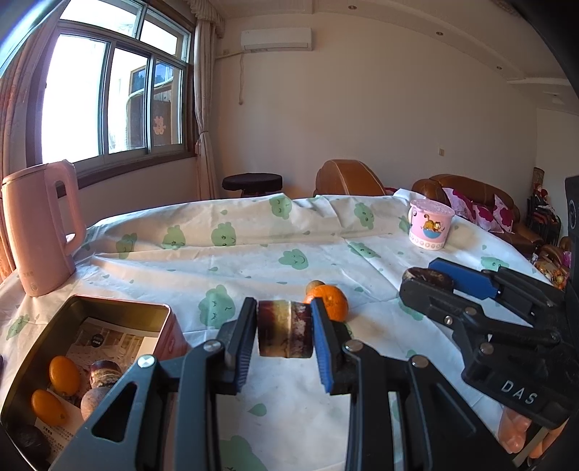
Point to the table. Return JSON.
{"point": [253, 253]}

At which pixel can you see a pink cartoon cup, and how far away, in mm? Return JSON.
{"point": [430, 225], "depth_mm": 362}

